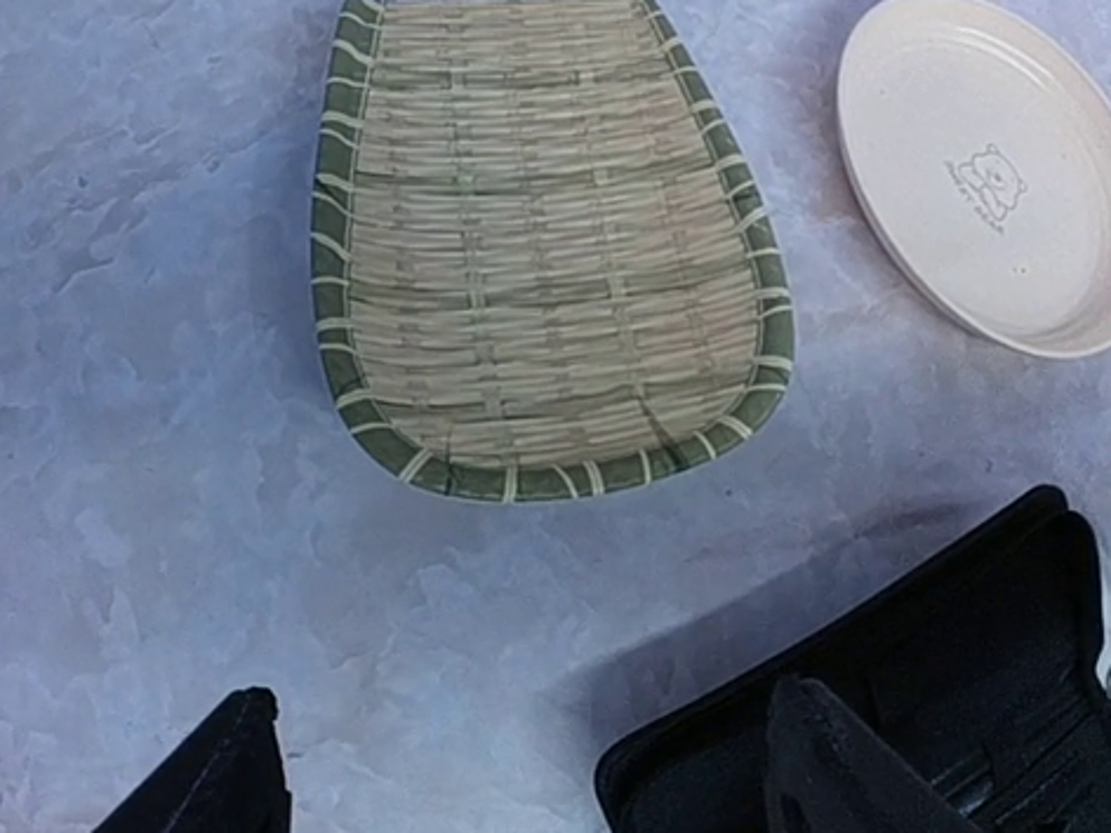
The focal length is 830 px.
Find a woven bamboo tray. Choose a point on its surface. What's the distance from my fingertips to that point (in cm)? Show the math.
Where the fingertips would meet: pixel (525, 730), depth ≈ 9.4 cm
Woven bamboo tray: pixel (537, 238), depth ≈ 32.0 cm
Forward = object depth − fingertip depth = 32.0 − 9.4 = 22.6 cm
Right of the fingertips ≈ 0.7 cm
Down from the fingertips ≈ -8.2 cm
Straight-line distance = √(forward² + right² + down²) = √(22.6² + 0.7² + (-8.2)²) = 24.1 cm
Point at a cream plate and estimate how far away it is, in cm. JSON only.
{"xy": [996, 165], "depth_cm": 36.6}
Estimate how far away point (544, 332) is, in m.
0.31
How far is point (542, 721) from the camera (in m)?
0.27
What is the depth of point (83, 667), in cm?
25.6
